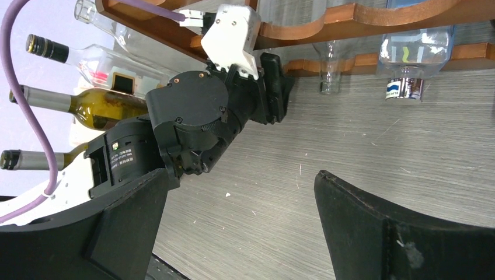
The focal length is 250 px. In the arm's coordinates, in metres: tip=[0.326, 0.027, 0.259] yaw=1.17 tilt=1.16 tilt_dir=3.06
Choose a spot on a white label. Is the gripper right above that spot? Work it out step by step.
White label: pixel (394, 86)
Where the gripper would land: (346, 182)
Offset right in the picture ≈ 0.075 m
Offset up in the picture ≈ 0.096 m
Picture right, in the arm's axes = (cos(yaw), sin(yaw)) = (cos(1.17), sin(1.17)) = (0.390, 0.921)
Picture up, in the arm's axes = (-sin(yaw), cos(yaw)) = (-0.921, 0.390)
Move = offset right * picture right + offset up * picture up = 0.075 * (0.390, 0.921) + 0.096 * (-0.921, 0.390) = (-0.059, 0.107) m
Target = tip + move = (0.326, 0.027) + (-0.059, 0.107) = (0.267, 0.134) m
Length of the move = sqrt((-0.059)^2 + 0.107^2) = 0.122 m
Lined up (within 0.02 m)? 0.122 >= 0.02, so no
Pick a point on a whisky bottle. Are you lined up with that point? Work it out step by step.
Whisky bottle: pixel (110, 71)
Where the gripper would land: (346, 182)
Offset right in the picture ≈ -0.347 m
Offset up in the picture ≈ 0.201 m
Picture right, in the arm's axes = (cos(yaw), sin(yaw)) = (cos(1.17), sin(1.17)) = (0.390, 0.921)
Picture up, in the arm's axes = (-sin(yaw), cos(yaw)) = (-0.921, 0.390)
Move = offset right * picture right + offset up * picture up = -0.347 * (0.390, 0.921) + 0.201 * (-0.921, 0.390) = (-0.320, -0.241) m
Target = tip + move = (0.326, 0.027) + (-0.320, -0.241) = (0.006, -0.214) m
Length of the move = sqrt((-0.320)^2 + (-0.241)^2) = 0.401 m
Lined up (within 0.02 m)? 0.401 >= 0.02, so no
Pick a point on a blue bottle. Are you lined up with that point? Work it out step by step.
Blue bottle: pixel (417, 49)
Where the gripper would land: (346, 182)
Offset right in the picture ≈ 0.098 m
Offset up in the picture ≈ 0.123 m
Picture right, in the arm's axes = (cos(yaw), sin(yaw)) = (cos(1.17), sin(1.17)) = (0.390, 0.921)
Picture up, in the arm's axes = (-sin(yaw), cos(yaw)) = (-0.921, 0.390)
Move = offset right * picture right + offset up * picture up = 0.098 * (0.390, 0.921) + 0.123 * (-0.921, 0.390) = (-0.075, 0.138) m
Target = tip + move = (0.326, 0.027) + (-0.075, 0.138) = (0.251, 0.165) m
Length of the move = sqrt((-0.075)^2 + 0.138^2) = 0.157 m
Lined up (within 0.02 m)? 0.157 >= 0.02, so no
